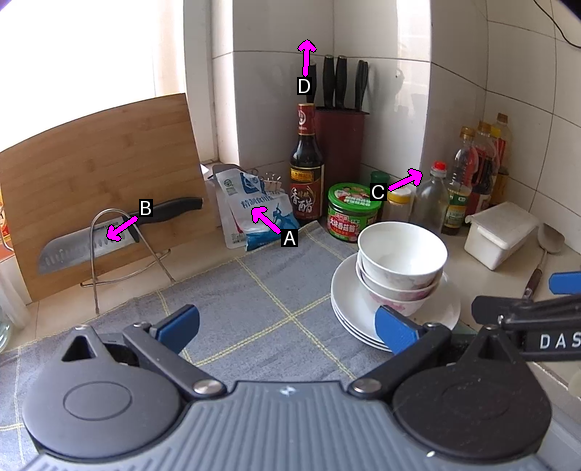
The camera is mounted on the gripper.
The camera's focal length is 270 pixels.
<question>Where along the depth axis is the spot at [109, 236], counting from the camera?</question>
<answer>34.0 centimetres</answer>
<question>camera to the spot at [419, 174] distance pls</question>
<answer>47.6 centimetres</answer>
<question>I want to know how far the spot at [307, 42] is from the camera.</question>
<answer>47.0 centimetres</answer>
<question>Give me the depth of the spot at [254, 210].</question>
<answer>48.1 centimetres</answer>
